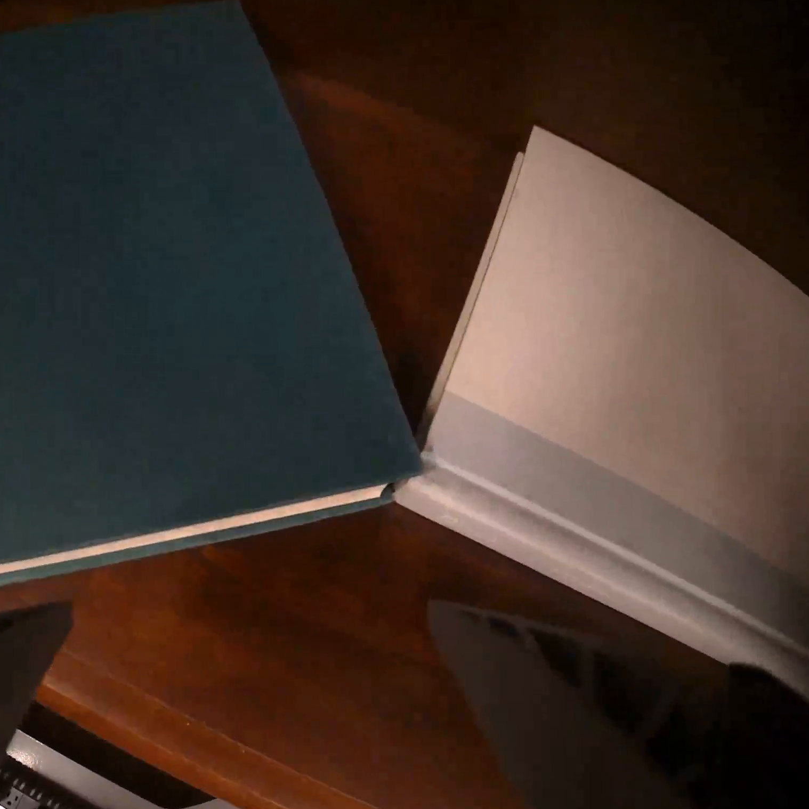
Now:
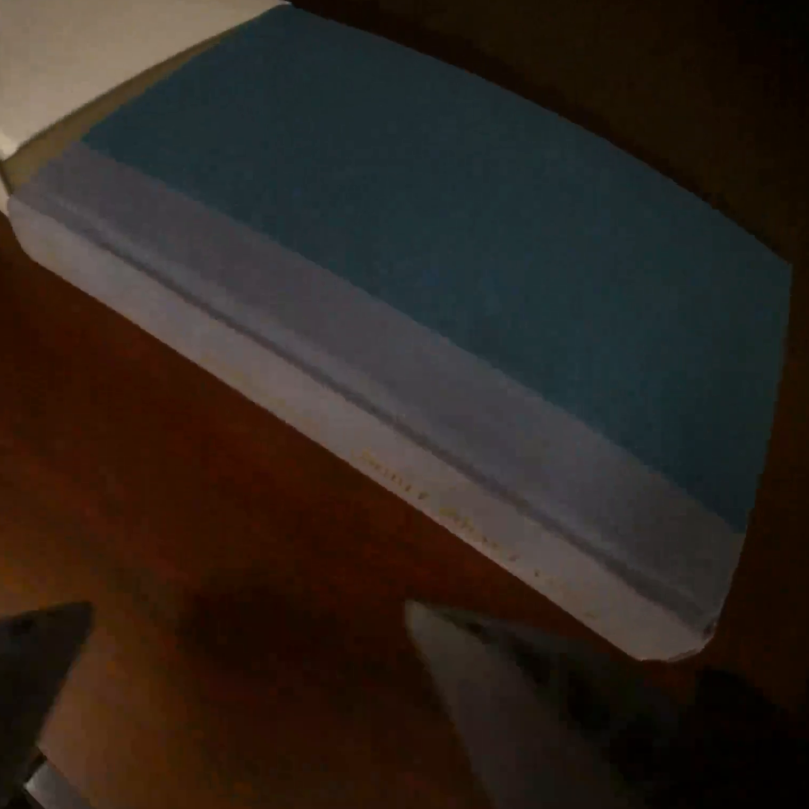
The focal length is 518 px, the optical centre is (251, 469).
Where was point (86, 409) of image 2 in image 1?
out of view
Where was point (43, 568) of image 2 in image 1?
out of view
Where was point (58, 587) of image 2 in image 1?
out of view
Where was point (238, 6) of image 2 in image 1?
out of view
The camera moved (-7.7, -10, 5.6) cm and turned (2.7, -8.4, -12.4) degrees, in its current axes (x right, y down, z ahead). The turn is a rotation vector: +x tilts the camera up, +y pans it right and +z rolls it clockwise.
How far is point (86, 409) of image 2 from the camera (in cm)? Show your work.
Same point in image 1: out of view, so can't triangulate
Estimated depth ≈ 16.5 cm
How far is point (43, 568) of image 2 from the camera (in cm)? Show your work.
Same point in image 1: out of view, so can't triangulate
Estimated depth ≈ 14.8 cm
